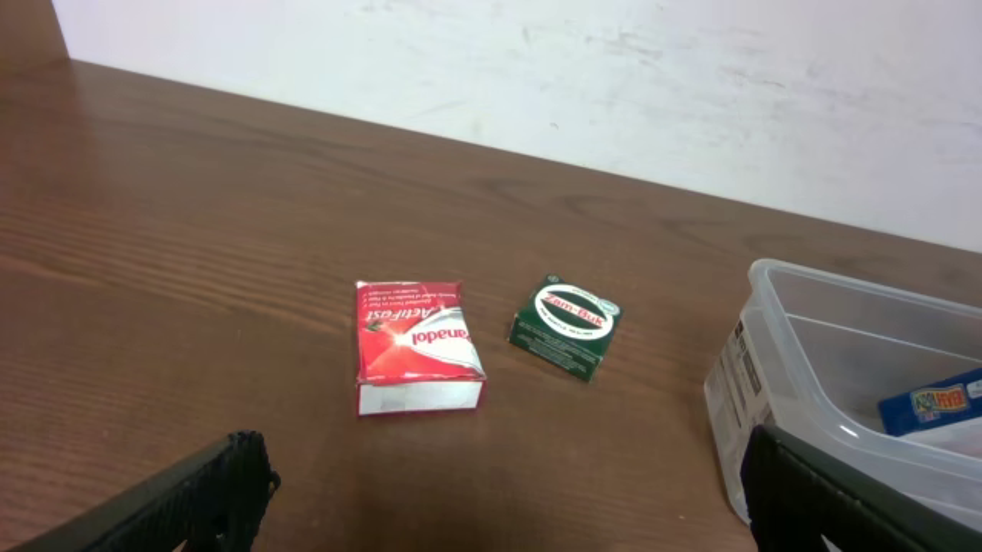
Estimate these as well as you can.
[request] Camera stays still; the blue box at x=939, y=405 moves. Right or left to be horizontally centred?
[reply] left
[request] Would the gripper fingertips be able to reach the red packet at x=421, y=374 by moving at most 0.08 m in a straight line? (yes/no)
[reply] no
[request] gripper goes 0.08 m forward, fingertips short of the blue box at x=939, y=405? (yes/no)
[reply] yes
